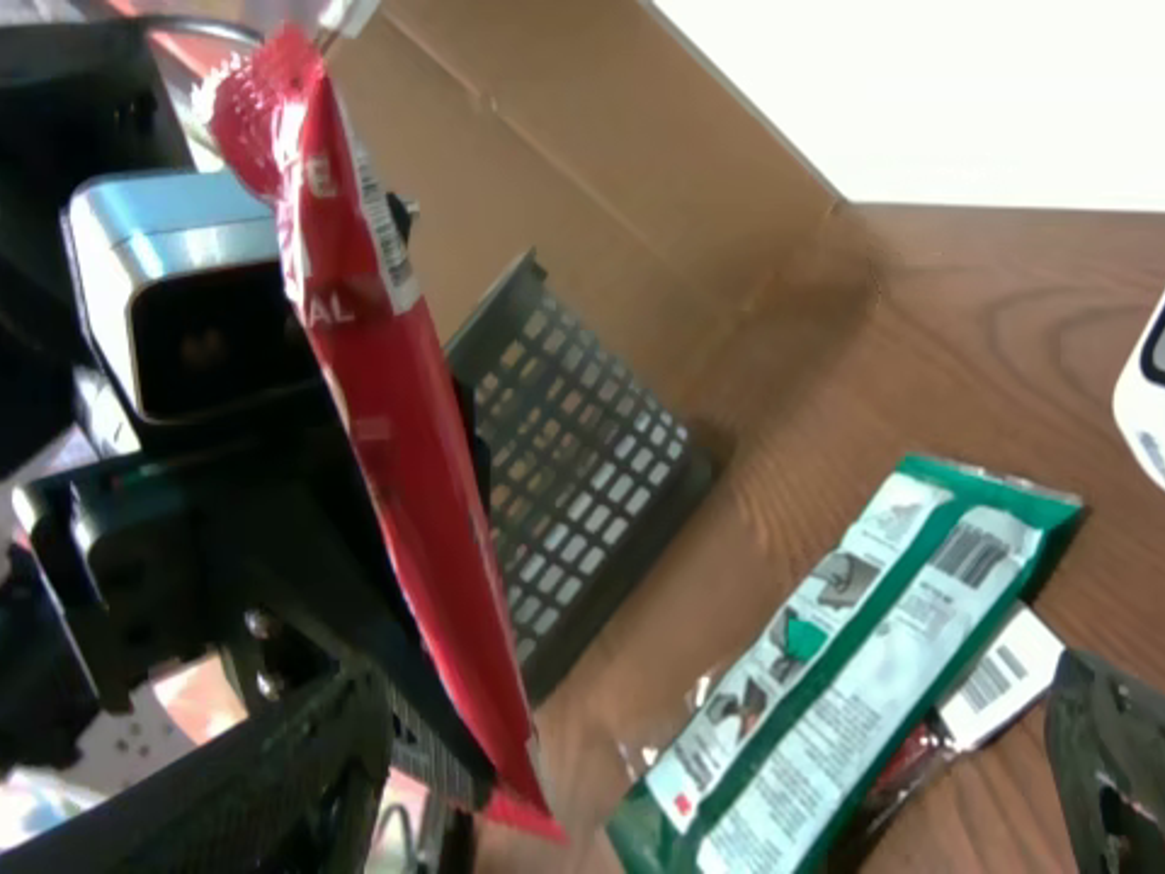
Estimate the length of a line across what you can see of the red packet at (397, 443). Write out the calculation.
Actual size ≈ 1.6 cm
Edges: (358, 459), (460, 419)
Size in the image = √((460 − 358)² + (459 − 419)²) = 110 px
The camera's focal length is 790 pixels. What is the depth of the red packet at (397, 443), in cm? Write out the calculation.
Depth = focal length × actual size ÷ size in the image = 790 × 1.6 ÷ 110 = 11.5 cm
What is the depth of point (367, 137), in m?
0.960
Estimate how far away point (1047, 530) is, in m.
0.392
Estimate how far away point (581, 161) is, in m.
1.010
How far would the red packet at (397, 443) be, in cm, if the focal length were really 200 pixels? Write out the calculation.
Depth = focal length × actual size ÷ size in the image = 200 × 1.6 ÷ 110 = 2.9 cm
